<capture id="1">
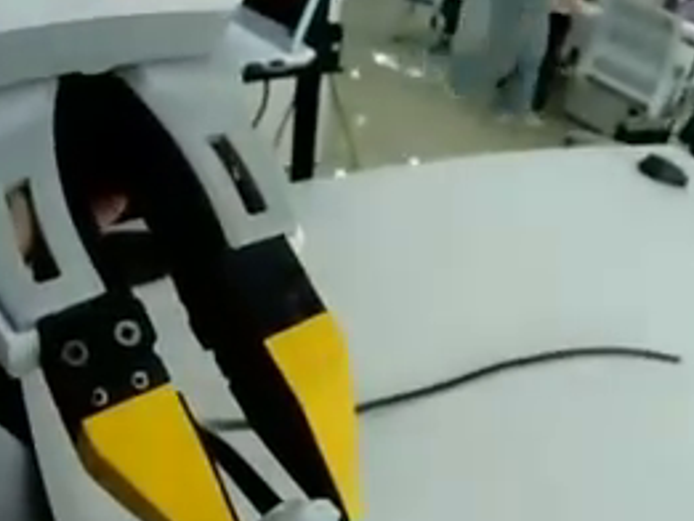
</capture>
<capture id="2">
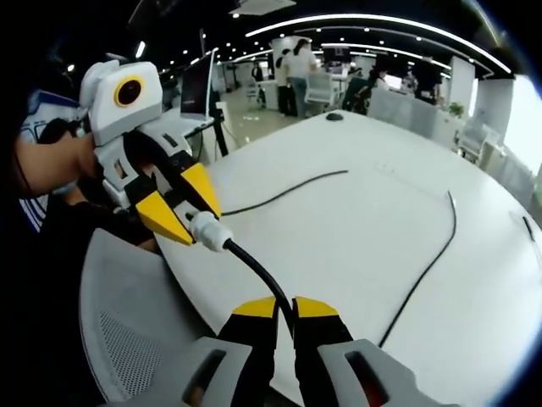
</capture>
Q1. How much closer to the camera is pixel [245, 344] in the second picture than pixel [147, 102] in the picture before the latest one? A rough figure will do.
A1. 8 centimeters

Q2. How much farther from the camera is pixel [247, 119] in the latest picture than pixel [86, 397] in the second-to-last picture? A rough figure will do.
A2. 348 centimeters

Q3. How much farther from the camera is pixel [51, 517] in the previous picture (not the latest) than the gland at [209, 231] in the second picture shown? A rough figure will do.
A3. 19 centimeters

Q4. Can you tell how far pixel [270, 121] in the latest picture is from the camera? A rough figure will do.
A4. 327 centimeters

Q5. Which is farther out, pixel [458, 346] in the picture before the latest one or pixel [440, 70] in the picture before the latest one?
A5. Pixel [440, 70] in the picture before the latest one

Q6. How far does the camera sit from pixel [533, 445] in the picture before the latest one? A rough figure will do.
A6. 37 centimeters

